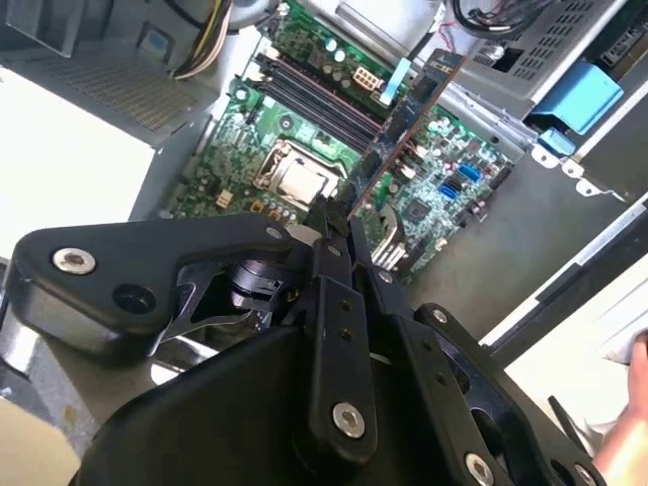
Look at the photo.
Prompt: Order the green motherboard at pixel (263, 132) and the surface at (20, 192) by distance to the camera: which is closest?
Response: The surface at (20, 192) is the nearer one.

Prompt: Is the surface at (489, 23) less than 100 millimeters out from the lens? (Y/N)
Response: N

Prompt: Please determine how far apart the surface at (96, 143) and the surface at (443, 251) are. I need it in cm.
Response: Looks like 31.5 centimeters.

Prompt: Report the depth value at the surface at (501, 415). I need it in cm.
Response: It's roughly 9.0 centimeters from the lens.

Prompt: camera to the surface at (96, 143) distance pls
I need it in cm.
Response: Roughly 20.9 centimeters from the viewpoint.

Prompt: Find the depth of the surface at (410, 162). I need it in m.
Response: 0.349 meters from the camera.

